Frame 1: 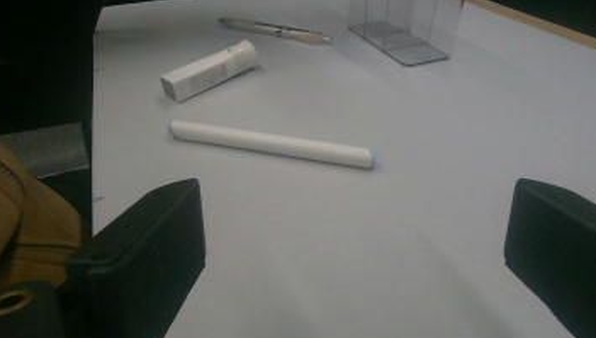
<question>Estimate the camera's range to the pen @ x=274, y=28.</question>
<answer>About 42.8 cm.</answer>
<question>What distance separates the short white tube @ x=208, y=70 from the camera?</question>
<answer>About 32.0 cm.</answer>
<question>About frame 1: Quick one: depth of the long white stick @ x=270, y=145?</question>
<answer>About 25.0 cm.</answer>
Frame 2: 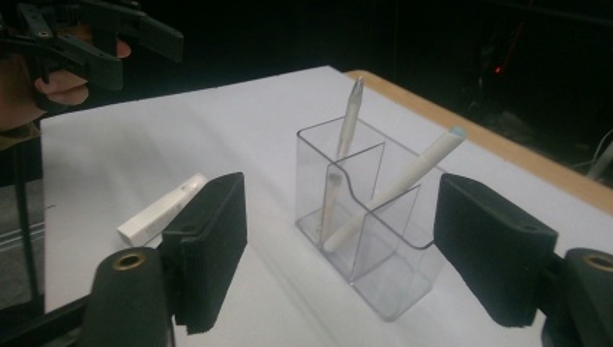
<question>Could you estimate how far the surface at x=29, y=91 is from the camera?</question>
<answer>About 28.2 cm.</answer>
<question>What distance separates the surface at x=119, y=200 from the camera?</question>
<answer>About 31.8 cm.</answer>
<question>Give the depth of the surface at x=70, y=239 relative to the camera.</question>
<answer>About 27.6 cm.</answer>
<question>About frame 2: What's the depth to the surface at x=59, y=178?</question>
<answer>About 33.7 cm.</answer>
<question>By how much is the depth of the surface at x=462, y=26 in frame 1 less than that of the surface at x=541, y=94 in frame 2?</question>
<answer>117.9 cm.</answer>
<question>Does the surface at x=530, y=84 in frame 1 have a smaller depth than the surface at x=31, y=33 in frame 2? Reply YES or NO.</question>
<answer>NO.</answer>
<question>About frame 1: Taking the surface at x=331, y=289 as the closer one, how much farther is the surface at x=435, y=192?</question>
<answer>About 5.0 cm.</answer>
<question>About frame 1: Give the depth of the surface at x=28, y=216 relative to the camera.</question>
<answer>About 23.5 cm.</answer>
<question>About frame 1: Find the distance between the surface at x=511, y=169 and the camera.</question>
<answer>About 24.0 cm.</answer>
